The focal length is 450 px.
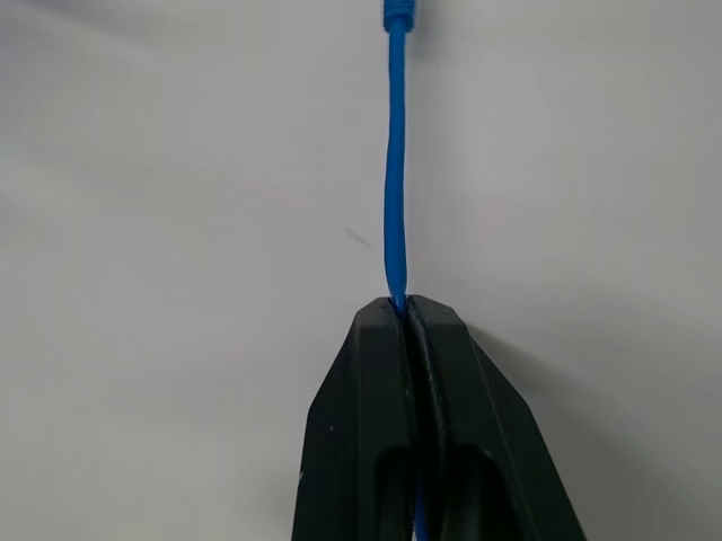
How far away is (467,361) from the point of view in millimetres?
69

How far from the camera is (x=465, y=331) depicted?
0.246 feet

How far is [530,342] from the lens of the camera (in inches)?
3.88

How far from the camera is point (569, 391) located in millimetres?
94

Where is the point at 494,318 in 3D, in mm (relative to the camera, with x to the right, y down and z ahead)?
(32, 11, 101)

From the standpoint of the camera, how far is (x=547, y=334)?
9.8 centimetres

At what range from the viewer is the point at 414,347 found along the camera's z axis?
7.8 cm

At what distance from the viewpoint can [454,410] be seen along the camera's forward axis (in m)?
0.062

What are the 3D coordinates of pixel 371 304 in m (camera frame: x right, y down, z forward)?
(0.003, 0.007, 0.086)

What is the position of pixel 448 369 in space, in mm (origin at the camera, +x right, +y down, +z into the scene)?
(14, 15, 68)

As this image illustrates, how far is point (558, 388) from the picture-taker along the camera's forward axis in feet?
0.312

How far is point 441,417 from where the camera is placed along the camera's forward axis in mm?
62
